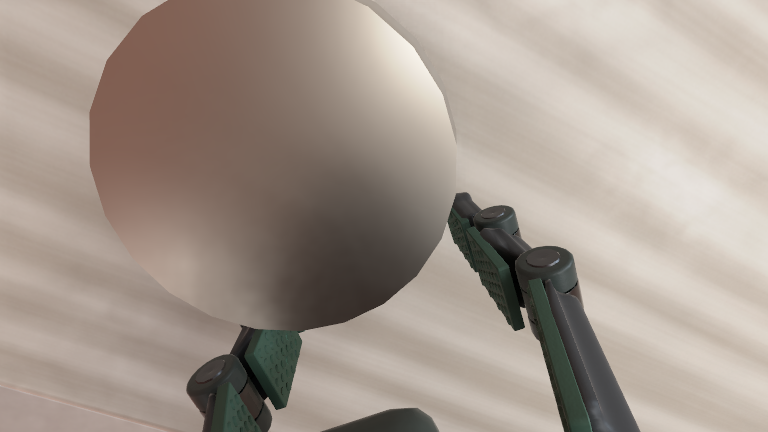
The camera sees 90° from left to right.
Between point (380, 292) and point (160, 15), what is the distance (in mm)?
63

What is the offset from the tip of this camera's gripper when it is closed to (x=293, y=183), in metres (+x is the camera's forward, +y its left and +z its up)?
(-0.101, 0.014, 0.027)

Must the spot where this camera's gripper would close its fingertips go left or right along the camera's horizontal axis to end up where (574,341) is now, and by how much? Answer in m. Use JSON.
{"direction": "right", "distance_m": 0.043}

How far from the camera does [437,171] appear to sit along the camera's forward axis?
74 millimetres

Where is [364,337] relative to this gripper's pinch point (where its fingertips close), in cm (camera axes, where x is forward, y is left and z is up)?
(9.1, 1.1, -6.1)

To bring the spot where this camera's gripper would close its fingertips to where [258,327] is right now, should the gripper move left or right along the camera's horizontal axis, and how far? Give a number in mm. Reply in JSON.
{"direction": "left", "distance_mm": 25}

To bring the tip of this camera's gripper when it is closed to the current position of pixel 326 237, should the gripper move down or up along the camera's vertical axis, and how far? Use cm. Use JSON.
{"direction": "up", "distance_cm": 1.7}

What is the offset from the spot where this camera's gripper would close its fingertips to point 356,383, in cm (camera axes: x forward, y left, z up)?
(10.4, 1.7, -9.8)

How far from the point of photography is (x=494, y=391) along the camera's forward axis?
0.285 metres

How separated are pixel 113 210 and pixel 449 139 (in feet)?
0.213

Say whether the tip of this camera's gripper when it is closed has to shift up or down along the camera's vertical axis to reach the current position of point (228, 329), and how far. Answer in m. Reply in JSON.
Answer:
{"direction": "down", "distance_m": 0.053}

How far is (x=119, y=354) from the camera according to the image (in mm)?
255

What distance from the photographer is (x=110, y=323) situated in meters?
0.247

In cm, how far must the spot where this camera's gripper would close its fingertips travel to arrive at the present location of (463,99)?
10.6

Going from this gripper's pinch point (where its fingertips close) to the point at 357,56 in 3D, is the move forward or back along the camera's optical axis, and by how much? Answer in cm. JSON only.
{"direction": "back", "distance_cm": 10.5}

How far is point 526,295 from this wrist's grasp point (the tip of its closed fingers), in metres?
0.075

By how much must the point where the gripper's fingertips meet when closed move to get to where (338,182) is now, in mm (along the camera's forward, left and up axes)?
(-99, 6, 28)

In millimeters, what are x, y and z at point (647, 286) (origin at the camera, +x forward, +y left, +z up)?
(261, -179, -48)

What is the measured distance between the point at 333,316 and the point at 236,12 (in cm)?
6.0

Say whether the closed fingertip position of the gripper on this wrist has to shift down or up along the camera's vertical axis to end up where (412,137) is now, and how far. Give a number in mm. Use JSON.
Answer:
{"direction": "up", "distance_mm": 36}
